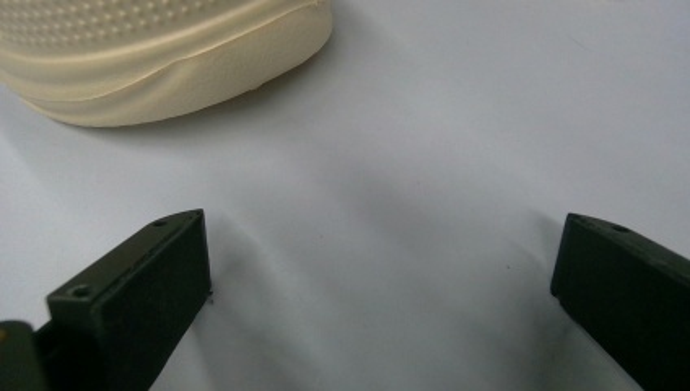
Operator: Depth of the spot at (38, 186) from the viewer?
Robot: Somewhere near 121 millimetres.
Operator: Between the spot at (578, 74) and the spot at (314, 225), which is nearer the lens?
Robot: I'd say the spot at (314, 225).
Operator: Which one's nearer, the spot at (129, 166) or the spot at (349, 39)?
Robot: The spot at (129, 166) sits closer.
